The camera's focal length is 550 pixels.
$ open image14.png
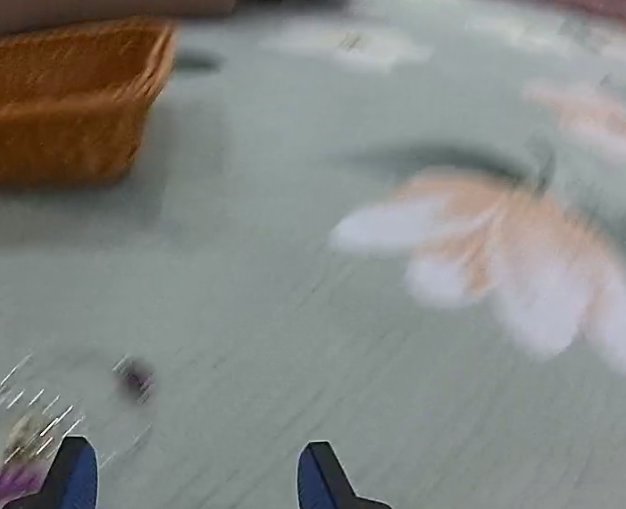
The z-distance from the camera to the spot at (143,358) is 206 millimetres.
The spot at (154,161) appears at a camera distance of 337 millimetres.
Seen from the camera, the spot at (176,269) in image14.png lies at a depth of 251 millimetres.
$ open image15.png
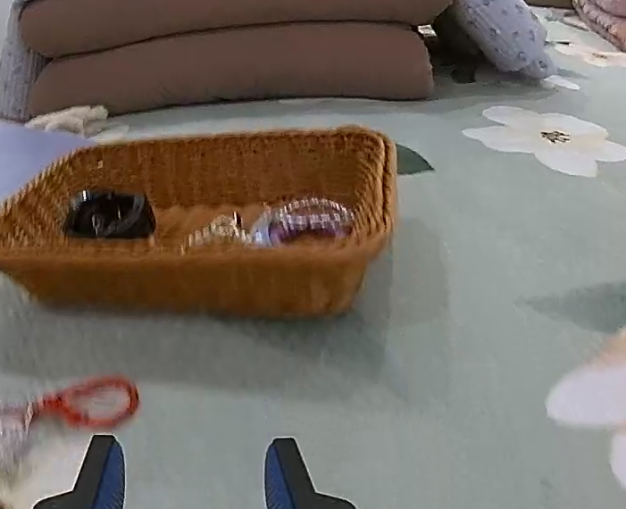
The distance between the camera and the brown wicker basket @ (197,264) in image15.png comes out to 288 millimetres.
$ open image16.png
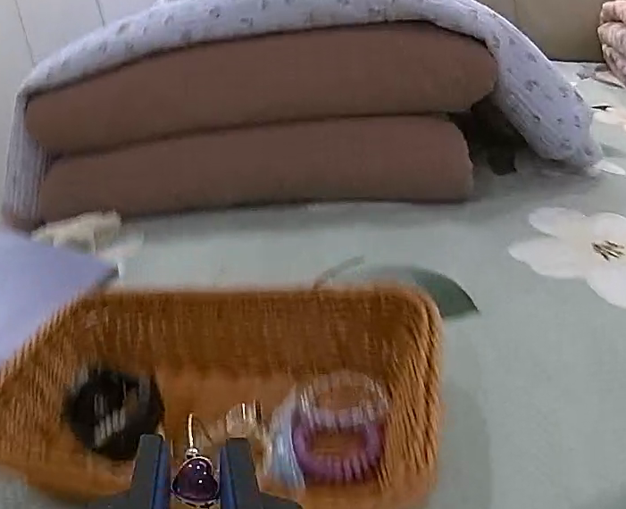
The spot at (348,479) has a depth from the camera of 283 millimetres.
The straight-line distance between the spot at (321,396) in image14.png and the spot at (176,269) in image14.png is 96 millimetres.
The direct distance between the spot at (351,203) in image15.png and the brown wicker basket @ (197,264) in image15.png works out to 175 millimetres.
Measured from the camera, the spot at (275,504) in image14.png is 162 millimetres away.
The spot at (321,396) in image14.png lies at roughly 200 millimetres from the camera.
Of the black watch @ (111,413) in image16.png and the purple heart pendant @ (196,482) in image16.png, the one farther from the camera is the black watch.
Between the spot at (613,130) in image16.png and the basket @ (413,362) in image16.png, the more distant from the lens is the spot at (613,130) in image16.png.
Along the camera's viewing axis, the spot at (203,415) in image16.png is 354 millimetres out.
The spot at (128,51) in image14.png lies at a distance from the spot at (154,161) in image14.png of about 128 millimetres.
